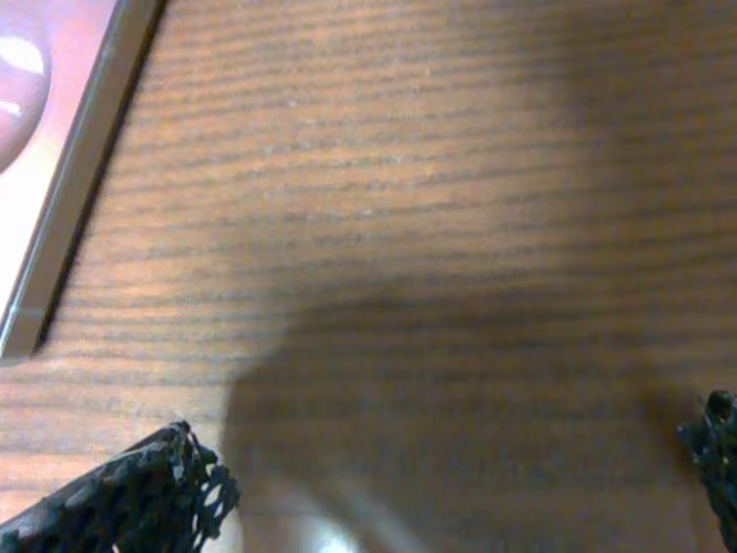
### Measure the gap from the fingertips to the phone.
120 millimeters from the fingertips.

